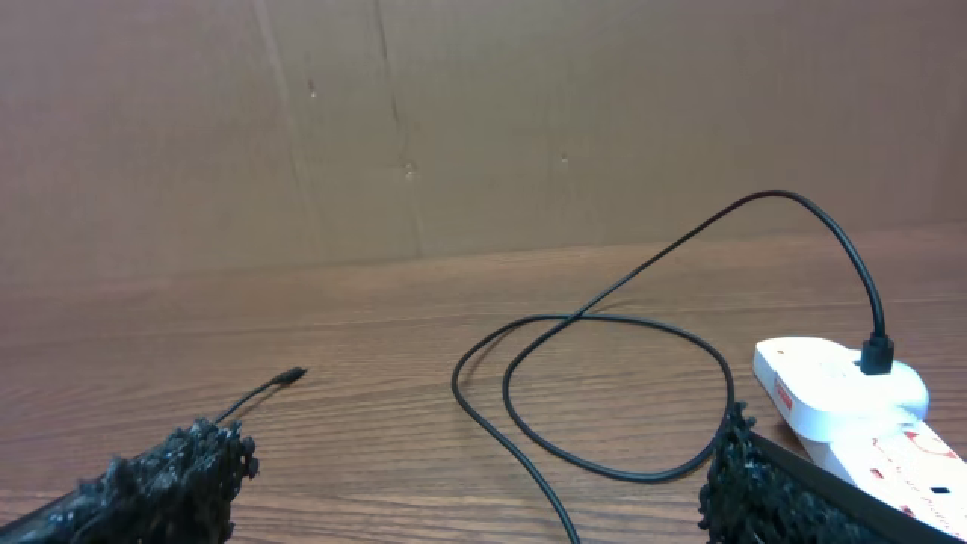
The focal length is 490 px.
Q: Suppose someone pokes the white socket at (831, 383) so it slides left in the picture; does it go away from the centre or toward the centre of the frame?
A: toward the centre
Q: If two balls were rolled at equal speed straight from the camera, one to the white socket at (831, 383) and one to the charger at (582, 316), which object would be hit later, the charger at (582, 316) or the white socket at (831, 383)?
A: the charger
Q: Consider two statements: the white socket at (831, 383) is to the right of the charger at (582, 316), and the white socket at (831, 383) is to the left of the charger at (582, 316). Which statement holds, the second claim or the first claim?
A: the first claim
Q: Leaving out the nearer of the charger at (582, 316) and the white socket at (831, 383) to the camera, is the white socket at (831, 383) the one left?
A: no
